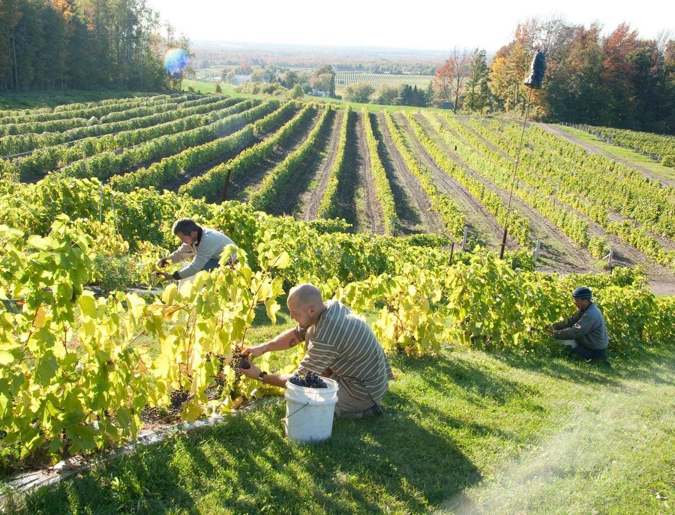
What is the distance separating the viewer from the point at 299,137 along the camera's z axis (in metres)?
44.2

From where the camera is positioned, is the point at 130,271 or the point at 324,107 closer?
the point at 130,271

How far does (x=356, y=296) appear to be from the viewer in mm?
6105

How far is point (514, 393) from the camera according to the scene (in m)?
5.49

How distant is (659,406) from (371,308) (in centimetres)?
313

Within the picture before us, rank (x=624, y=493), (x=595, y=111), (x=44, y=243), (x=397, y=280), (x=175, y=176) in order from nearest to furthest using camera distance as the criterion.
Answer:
(x=44, y=243), (x=624, y=493), (x=397, y=280), (x=175, y=176), (x=595, y=111)

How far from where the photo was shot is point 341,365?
13.7 feet

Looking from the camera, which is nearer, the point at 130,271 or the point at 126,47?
the point at 130,271

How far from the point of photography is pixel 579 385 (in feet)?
20.1

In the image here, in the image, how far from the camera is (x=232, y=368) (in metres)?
4.25

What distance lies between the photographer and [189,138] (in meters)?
34.6

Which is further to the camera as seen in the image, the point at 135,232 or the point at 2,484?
the point at 135,232

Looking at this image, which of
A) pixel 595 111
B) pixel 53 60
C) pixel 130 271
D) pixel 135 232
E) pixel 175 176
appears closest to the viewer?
pixel 130 271

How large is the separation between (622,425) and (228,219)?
21.5 feet

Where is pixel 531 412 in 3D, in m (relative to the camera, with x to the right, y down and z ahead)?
(1.75, 1.39, 5.00)

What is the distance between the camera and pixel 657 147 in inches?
1911

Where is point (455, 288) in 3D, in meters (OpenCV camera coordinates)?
(1.49, 0.39, 7.02)

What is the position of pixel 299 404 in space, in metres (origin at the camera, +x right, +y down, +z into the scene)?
(-0.26, 0.99, 3.76)

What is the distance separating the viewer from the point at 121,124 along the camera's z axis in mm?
36969

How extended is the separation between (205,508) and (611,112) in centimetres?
7114

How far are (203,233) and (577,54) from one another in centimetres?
6984

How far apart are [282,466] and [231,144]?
3385 centimetres

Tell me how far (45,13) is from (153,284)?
5677 cm
